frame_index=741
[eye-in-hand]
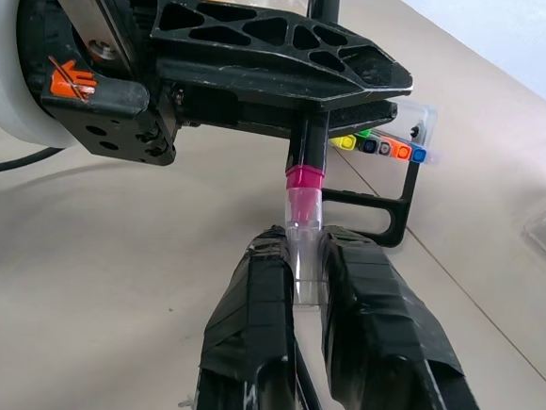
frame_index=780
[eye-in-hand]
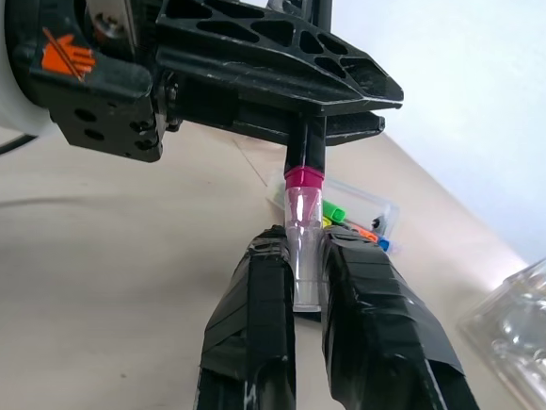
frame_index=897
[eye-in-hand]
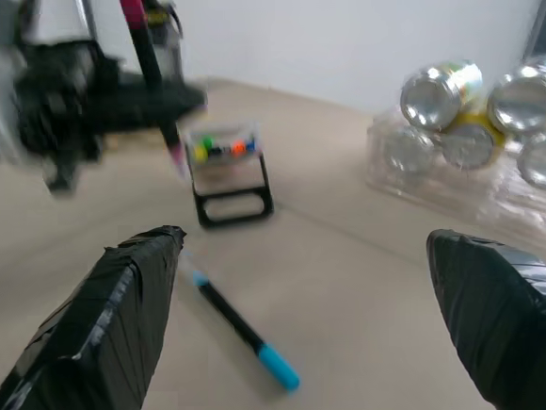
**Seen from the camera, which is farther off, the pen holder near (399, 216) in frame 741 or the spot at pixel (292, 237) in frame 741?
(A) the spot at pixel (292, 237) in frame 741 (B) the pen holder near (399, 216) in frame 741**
(B)

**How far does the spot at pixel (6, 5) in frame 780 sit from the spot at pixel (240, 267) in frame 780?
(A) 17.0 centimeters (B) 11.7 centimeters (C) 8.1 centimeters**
(C)

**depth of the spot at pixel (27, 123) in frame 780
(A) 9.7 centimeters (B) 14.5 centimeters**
(A)

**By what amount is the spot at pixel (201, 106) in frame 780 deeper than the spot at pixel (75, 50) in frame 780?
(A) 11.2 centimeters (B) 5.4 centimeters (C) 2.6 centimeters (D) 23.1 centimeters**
(C)

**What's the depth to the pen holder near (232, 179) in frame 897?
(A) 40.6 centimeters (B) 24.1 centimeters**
(A)

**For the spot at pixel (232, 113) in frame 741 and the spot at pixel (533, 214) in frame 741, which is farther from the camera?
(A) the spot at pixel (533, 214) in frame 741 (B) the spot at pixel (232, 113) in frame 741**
(A)

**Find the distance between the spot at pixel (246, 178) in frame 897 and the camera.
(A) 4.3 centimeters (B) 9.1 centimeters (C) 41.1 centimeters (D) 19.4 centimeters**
(C)

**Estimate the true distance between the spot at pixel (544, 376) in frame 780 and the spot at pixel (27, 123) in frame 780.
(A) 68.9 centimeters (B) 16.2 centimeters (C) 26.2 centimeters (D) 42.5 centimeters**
(D)

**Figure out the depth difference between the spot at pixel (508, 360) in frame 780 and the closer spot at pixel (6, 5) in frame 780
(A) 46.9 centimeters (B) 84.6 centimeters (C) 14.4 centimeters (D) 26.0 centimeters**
(D)

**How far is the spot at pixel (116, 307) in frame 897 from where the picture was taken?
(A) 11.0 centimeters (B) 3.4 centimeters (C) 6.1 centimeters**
(C)

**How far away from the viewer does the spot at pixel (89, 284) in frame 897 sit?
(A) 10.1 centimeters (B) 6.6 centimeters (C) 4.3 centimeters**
(B)

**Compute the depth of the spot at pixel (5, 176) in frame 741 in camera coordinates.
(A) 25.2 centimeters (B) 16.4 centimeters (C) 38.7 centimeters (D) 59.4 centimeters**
(A)

